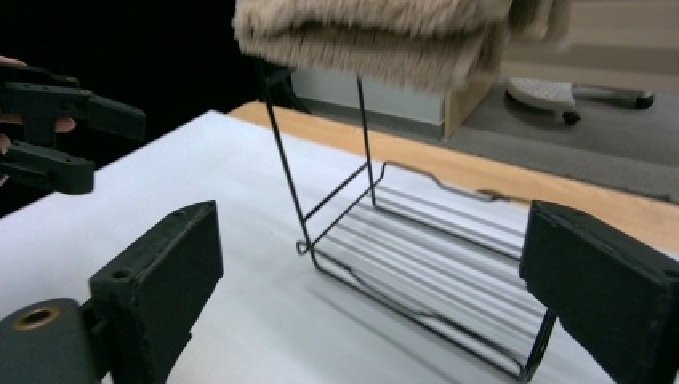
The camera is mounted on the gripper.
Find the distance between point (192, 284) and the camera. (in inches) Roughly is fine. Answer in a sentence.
The camera sees point (192, 284) at a depth of 3 in.
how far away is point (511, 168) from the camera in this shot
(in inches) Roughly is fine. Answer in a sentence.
The z-distance from the camera to point (511, 168) is 18 in.
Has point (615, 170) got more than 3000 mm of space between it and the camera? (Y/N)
N
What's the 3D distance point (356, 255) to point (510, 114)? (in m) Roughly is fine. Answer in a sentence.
Going straight from point (356, 255) to point (510, 114) covers 1.65 m.
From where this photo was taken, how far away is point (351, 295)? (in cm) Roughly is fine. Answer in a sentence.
The camera is separated from point (351, 295) by 32 cm.
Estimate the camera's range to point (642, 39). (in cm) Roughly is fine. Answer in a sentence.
From the viewpoint of this photo, point (642, 39) is 103 cm away.
